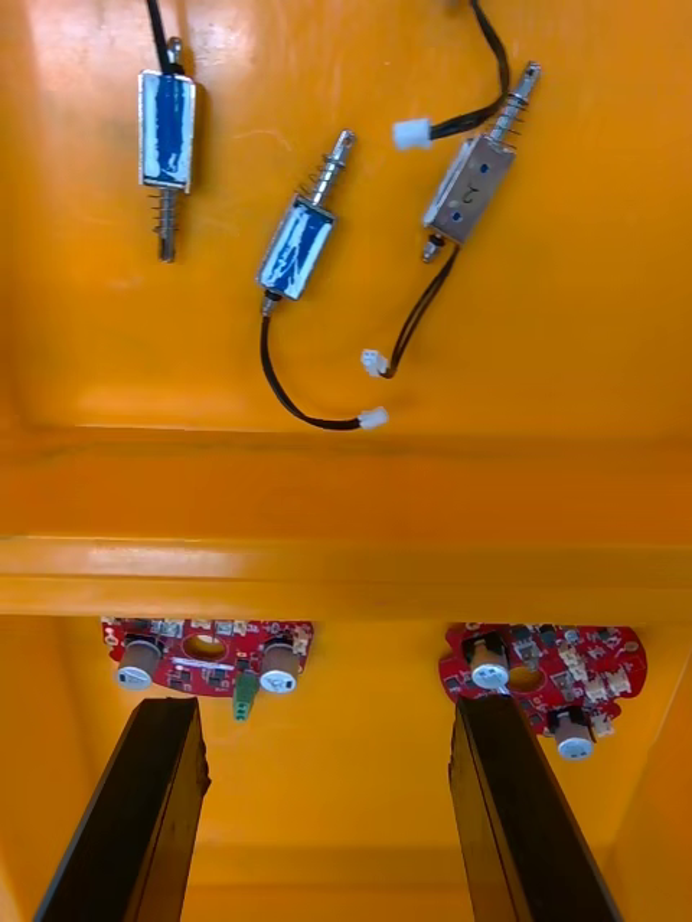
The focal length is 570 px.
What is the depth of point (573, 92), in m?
0.17
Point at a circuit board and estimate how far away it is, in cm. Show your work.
Location: (544, 670)
Edge pixels: (440, 676), (643, 681)
Size in pixels = √((643 − 440)² + (681 − 676)²) = 203 px
Actual size ≈ 9.1 cm
Distance from the camera = focal length × actual size ÷ size in pixels = 570 × 9.1 ÷ 203 = 25.6 cm
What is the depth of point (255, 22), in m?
0.16
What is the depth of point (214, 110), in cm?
17.3
